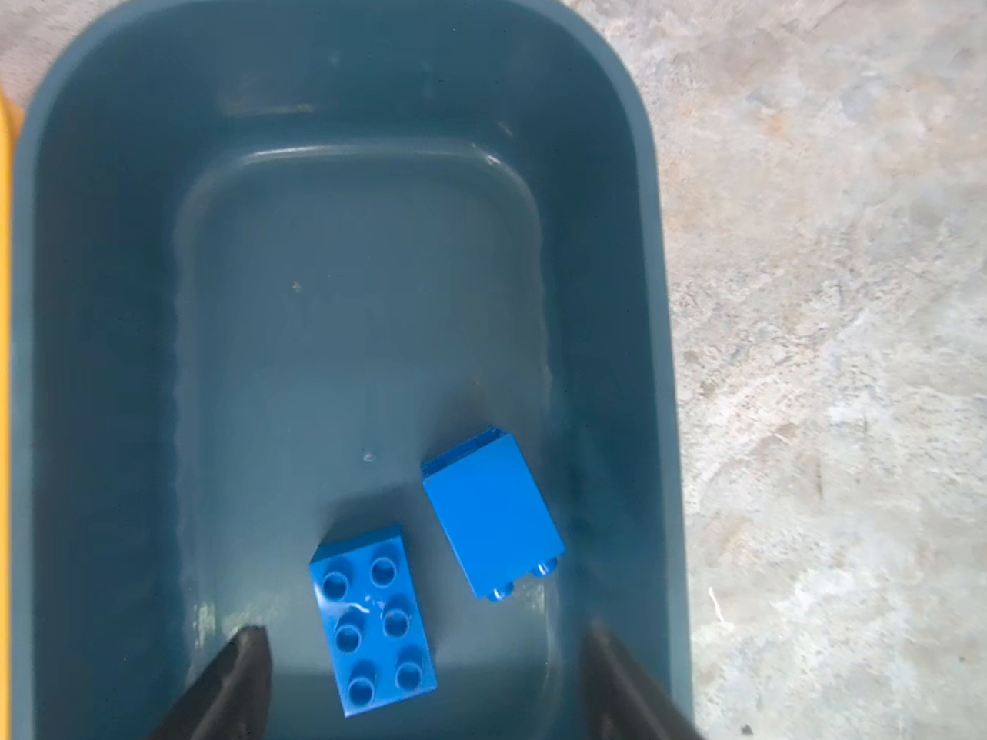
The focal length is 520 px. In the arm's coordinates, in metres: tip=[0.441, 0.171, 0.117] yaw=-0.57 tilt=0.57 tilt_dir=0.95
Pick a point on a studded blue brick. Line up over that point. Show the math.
Studded blue brick: at (373, 621)
Going straight down, the gripper lands at: (413, 533)
Gap right in the image ≈ -0.014 m
Gap up in the image ≈ -0.023 m
Image right, in the arm's axes = (cos(yaw), sin(yaw)) = (cos(-0.57), sin(-0.57)) = (0.842, -0.540)
Image up, in the arm's axes = (-sin(yaw), cos(yaw)) = (0.540, 0.842)
Move = gap right × image right + gap up × image up = -0.014 × (0.842, -0.540) + (-0.023) × (0.540, 0.842) = (-0.024, -0.012) m
New position = tip + move = (0.441, 0.171) + (-0.024, -0.012) = (0.417, 0.159) m
Length of the move = √((-0.024)² + (-0.012)²) = 0.027 m
Lined up before moving (within 0.02 m)? 0.027 ≥ 0.02, so no
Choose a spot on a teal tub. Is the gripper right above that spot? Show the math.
Teal tub: at (331, 60)
Going straight down, the gripper lands at: (413, 533)
Gap right in the image ≈ -0.024 m
Gap up in the image ≈ 0.139 m
Image right, in the arm's axes = (cos(yaw), sin(yaw)) = (cos(-0.57), sin(-0.57)) = (0.842, -0.540)
Image up, in the arm's axes = (-sin(yaw), cos(yaw)) = (0.540, 0.842)
Move = gap right × image right + gap up × image up = -0.024 × (0.842, -0.540) + 0.139 × (0.540, 0.842) = (0.055, 0.130) m
New position = tip + move = (0.441, 0.171) + (0.055, 0.130) = (0.496, 0.301) m
Length of the move = √(0.055² + 0.130²) = 0.141 m
Lined up (within 0.02 m)? 0.141 ≥ 0.02, so no
